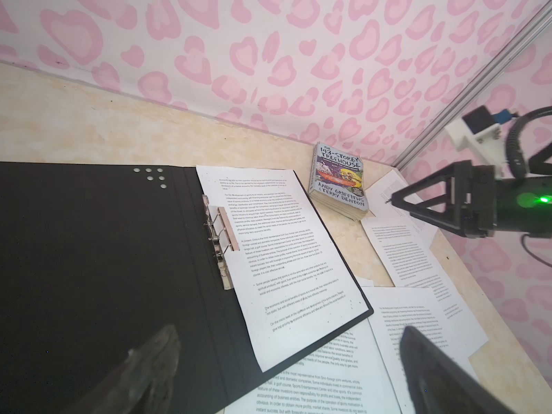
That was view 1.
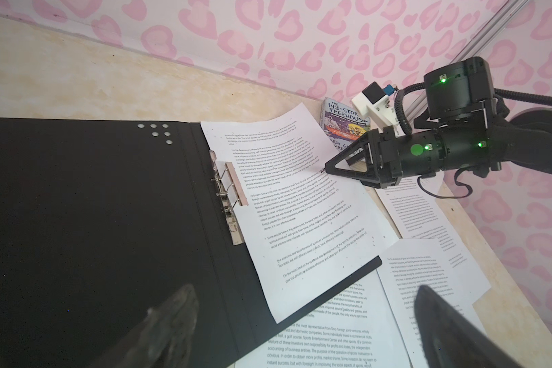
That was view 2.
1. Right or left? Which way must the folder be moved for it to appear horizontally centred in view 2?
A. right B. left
A
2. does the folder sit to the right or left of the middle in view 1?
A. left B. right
A
